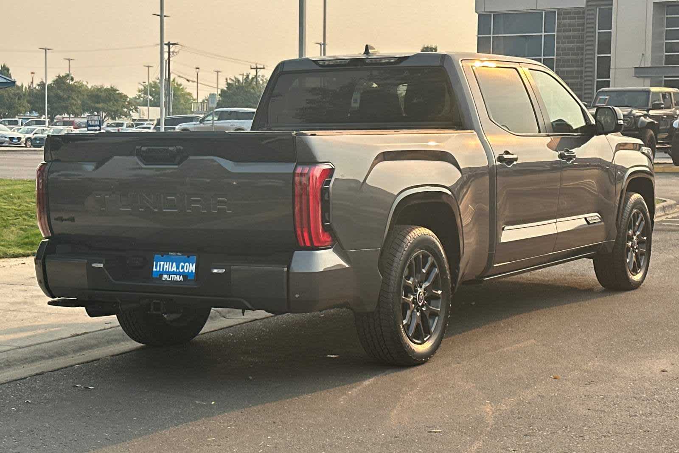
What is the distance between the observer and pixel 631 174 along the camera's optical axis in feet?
31.6

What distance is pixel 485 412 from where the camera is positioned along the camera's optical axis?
5.75 meters

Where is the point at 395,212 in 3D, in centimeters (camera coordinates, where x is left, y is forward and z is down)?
(-33, 664, -8)

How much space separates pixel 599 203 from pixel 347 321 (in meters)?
2.32

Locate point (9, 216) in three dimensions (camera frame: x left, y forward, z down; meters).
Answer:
(4.13, 13.99, -0.12)

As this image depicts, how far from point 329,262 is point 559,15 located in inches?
2164

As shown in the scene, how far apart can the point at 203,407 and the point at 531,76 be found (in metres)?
4.03

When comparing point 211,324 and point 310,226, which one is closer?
point 310,226

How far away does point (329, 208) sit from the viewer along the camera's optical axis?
238 inches

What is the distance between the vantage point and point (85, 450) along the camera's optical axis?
5.16m

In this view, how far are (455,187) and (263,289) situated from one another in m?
1.64

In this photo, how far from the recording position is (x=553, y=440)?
5.21m

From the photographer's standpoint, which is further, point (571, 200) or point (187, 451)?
point (571, 200)

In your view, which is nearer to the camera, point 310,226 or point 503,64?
point 310,226

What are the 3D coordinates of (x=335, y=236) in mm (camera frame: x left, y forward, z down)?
(24, 6141, 55)

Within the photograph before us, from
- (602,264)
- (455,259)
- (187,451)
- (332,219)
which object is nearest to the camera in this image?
(187,451)

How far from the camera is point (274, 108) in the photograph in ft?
28.2

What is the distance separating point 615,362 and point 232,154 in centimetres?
271

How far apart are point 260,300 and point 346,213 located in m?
0.67

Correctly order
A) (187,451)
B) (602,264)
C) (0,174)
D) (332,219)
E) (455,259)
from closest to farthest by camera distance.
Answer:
(187,451), (332,219), (455,259), (602,264), (0,174)

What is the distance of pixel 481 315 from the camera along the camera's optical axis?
8711 millimetres

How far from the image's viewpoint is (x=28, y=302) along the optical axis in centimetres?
886

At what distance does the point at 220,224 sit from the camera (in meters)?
6.22
